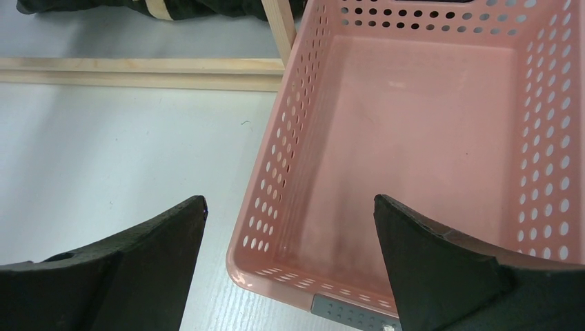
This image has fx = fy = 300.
the pink basket at x=431, y=92 approach depth from the fingertips: 168 millimeters.
sideways offset of the pink basket at x=431, y=92 from fingertips: 145 millimeters right.
